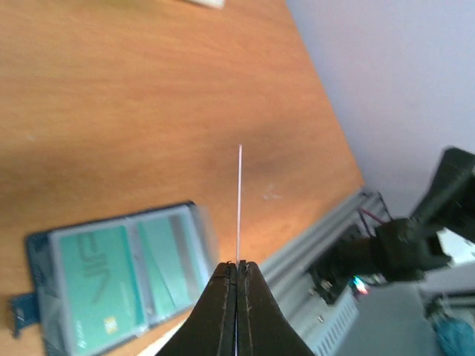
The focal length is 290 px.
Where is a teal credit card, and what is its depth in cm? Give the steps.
Pixel: (106, 314)
Endpoints: (65, 294), (138, 282)
Span in pixels = sqrt((138 - 65)^2 + (294 - 282)^2) = 74 px
Real span: about 5.4 cm
Depth = focal length * real span / span in pixels = 290 * 5.4 / 74 = 21.2 cm
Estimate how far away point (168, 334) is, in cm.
26.1
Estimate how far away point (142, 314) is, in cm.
24.0
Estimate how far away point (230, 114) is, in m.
0.43
